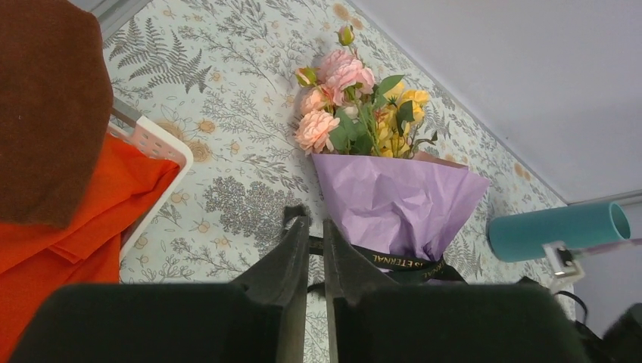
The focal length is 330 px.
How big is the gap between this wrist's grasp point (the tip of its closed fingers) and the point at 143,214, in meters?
0.212

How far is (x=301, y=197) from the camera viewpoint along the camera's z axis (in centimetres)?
47.5

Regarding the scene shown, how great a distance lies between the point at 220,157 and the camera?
426 mm

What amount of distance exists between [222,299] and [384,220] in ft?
1.364

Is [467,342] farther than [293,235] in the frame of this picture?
No

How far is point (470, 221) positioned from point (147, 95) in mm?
624

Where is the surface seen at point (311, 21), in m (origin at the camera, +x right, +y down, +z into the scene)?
(-0.020, -0.301, 0.596)

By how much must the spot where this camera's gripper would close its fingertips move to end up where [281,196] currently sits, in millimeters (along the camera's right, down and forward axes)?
(-56, -3, 308)

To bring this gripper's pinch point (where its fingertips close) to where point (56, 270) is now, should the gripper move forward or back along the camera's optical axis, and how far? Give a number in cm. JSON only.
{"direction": "forward", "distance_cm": 8.9}

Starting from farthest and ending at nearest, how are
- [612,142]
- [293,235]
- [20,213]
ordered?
[612,142], [20,213], [293,235]

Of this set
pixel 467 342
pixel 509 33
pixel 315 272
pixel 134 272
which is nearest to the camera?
pixel 467 342

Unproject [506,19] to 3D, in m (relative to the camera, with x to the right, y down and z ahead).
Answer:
(0.359, -0.324, 0.628)

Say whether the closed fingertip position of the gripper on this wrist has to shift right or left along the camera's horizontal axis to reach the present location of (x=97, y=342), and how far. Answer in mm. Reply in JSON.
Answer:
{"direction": "left", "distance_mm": 19}

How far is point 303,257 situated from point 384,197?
12.80 inches

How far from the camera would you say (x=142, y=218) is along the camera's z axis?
0.286m

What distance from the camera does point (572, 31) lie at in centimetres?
61.0

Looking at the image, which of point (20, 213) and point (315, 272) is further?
point (315, 272)

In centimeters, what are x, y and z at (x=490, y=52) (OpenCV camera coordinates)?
(35.9, -28.4, 69.1)

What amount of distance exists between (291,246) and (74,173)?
23.5 cm

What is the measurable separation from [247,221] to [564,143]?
32.72 inches

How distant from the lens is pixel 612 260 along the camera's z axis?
2.799 ft

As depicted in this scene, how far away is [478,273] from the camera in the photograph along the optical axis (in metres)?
0.642

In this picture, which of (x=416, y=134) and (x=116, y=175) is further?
(x=416, y=134)

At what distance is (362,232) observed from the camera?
44.2 centimetres

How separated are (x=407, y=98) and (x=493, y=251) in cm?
37.1

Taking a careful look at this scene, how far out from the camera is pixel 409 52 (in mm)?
737

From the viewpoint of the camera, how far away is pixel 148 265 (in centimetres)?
34.7
